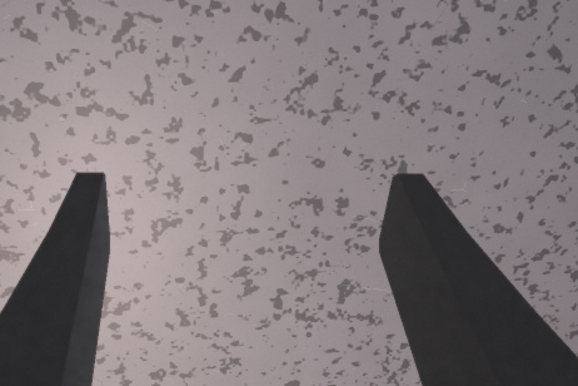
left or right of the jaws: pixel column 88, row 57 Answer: left
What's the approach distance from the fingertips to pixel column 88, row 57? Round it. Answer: 0.16m
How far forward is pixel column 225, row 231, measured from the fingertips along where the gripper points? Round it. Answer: 0.16m
